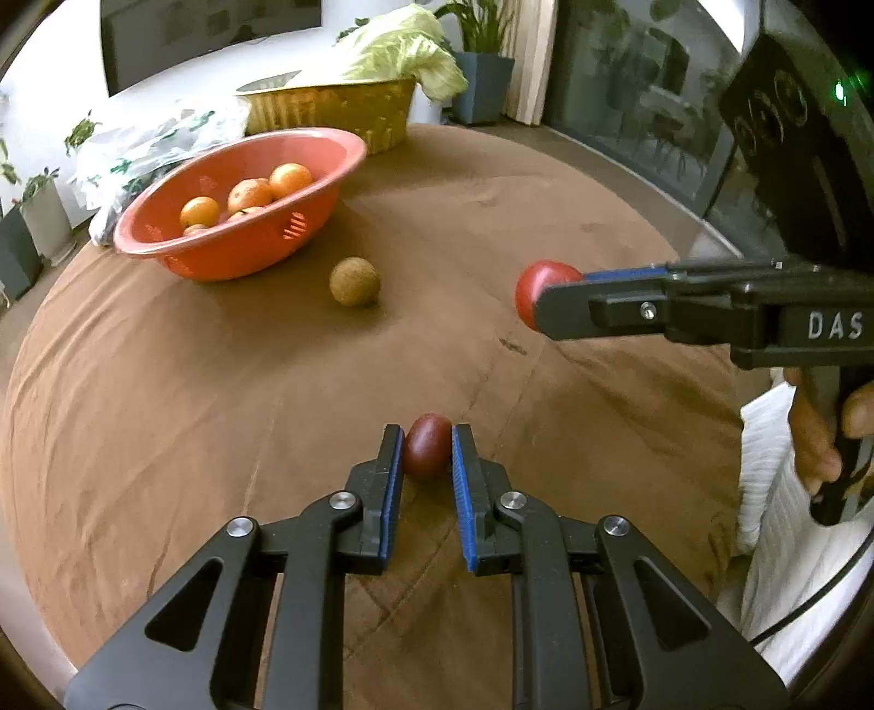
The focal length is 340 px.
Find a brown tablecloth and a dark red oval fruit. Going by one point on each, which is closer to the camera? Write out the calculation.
Brown tablecloth: at (219, 383), depth ≈ 16.7 cm
Dark red oval fruit: at (426, 444), depth ≈ 12.1 cm
Depths: 12.1 < 16.7
Closer to the camera: dark red oval fruit
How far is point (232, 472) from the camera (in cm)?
13.7
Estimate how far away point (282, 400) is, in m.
0.164
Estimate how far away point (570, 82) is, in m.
2.007
